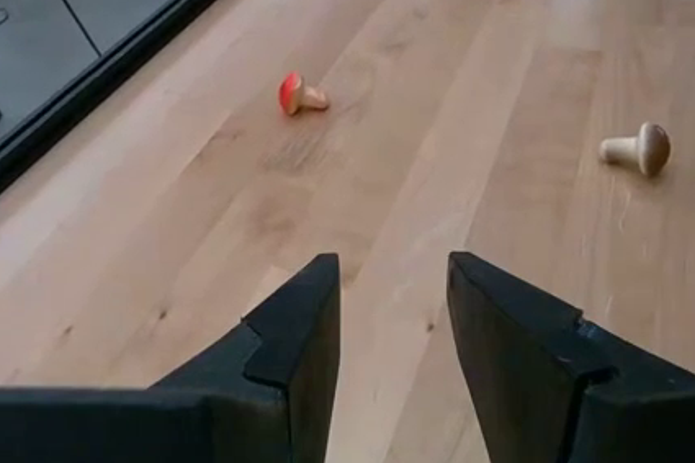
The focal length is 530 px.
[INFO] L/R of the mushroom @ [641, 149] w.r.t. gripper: right
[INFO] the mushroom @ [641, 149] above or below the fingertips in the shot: above
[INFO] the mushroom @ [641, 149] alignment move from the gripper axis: right 155 mm; down 21 mm
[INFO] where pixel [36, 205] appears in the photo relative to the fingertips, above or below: above
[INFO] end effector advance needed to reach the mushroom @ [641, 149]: 187 mm
